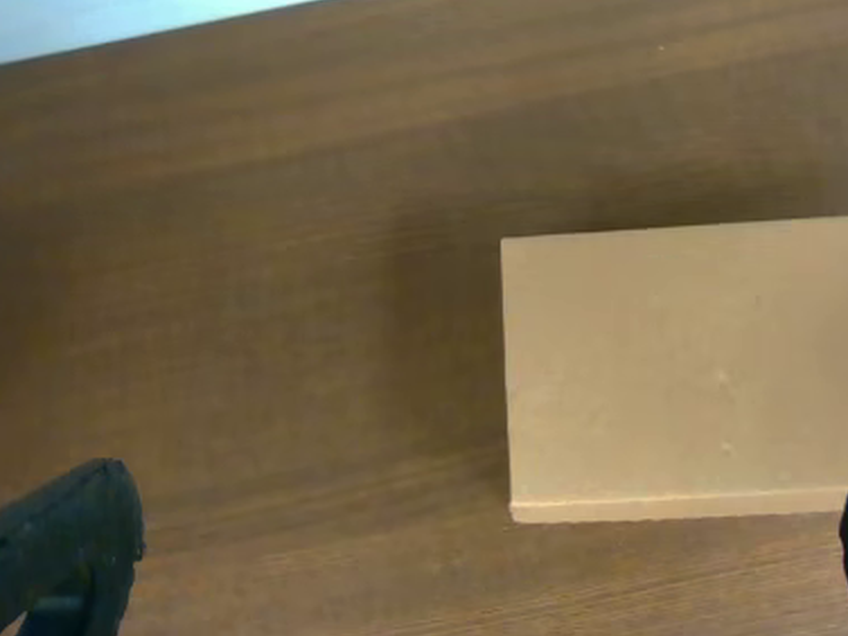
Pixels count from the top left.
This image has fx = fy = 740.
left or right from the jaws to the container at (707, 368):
right
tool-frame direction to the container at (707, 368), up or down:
down
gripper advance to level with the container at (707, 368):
216 mm
